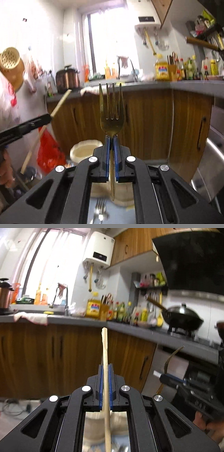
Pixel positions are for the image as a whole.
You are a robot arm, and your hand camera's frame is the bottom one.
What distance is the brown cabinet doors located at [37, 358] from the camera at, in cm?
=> Its depth is about 61.3 cm.
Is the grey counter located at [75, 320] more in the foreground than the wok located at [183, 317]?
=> No.
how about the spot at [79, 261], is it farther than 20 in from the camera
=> Yes.
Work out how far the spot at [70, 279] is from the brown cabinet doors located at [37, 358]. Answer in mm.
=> ~1042 mm
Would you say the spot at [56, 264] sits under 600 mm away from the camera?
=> No.
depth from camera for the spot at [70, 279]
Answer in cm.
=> It's 112.5 cm away.
